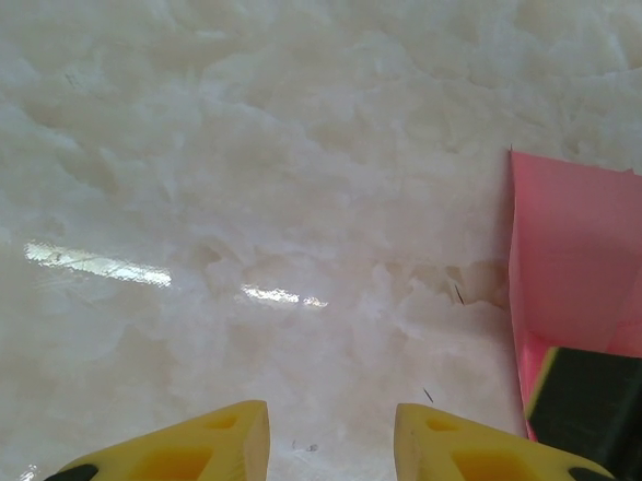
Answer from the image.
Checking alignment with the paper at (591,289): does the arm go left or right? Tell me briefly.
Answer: Right, judging by the image.
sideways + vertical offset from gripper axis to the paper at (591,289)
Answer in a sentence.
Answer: It's 16.2cm to the right and 5.9cm down.
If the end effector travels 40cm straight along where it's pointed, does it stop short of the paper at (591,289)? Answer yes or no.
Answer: No
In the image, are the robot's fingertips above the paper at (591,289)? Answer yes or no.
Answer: No.
